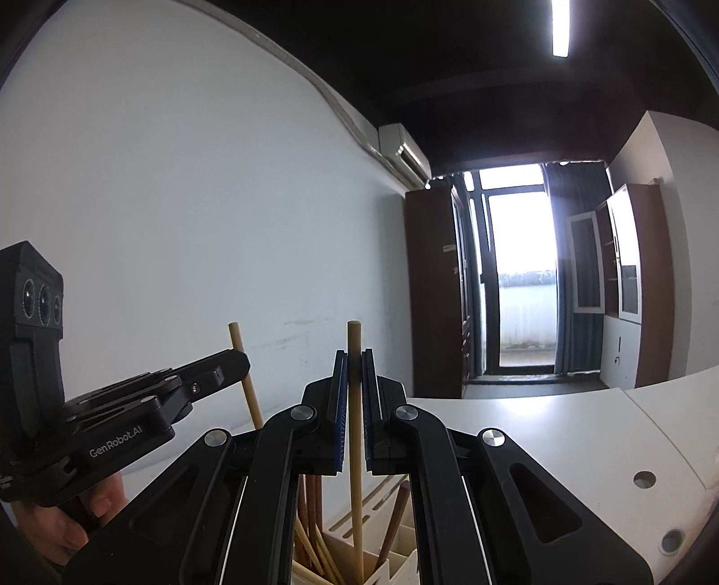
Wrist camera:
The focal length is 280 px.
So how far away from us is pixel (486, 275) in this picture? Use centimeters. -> It's about 283.0 centimeters away.
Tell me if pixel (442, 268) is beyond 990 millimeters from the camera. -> Yes
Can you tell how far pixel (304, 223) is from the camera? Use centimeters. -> Maybe 111.9 centimeters.
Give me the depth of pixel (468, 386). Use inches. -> 101.7 inches from the camera.
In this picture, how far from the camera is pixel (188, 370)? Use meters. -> The camera is 0.103 meters from pixel (188, 370).
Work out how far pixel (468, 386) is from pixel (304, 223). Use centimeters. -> Approximately 234.3 centimeters.
